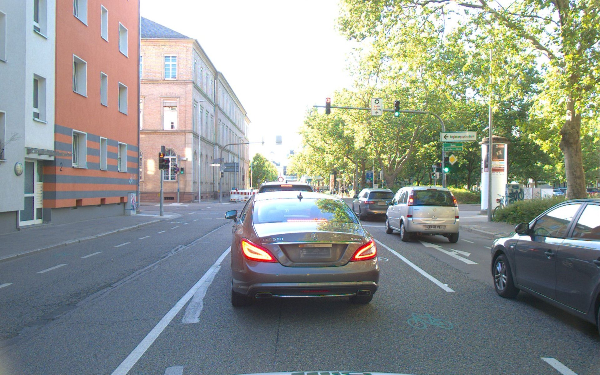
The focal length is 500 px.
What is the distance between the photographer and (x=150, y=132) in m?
43.9

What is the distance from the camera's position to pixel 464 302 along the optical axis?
689 centimetres

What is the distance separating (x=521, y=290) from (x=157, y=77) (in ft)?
137

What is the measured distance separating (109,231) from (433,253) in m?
10.9

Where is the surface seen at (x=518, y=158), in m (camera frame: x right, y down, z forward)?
(22.49, -2.56, 53.08)

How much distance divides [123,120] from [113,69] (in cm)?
254

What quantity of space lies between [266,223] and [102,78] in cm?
1952

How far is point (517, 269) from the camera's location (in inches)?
277

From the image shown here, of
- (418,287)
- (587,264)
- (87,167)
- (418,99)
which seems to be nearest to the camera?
(587,264)

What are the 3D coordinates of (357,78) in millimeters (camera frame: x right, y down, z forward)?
(5243, -10007, 50218)

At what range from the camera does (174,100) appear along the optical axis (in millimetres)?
44179

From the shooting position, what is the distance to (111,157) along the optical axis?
76.3 feet

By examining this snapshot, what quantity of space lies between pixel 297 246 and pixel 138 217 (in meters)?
20.5

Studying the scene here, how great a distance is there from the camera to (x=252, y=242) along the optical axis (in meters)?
5.74

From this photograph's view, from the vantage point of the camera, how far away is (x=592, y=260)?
17.3 feet

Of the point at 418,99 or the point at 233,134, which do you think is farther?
the point at 233,134

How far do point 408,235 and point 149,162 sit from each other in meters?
33.9

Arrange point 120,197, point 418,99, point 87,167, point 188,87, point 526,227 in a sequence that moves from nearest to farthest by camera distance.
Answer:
point 526,227
point 87,167
point 120,197
point 188,87
point 418,99

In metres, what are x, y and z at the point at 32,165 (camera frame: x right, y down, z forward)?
(-9.15, -0.61, 16.97)

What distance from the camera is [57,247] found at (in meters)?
13.1

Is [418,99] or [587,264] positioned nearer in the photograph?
[587,264]

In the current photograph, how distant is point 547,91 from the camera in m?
16.9

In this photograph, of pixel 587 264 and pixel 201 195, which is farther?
pixel 201 195
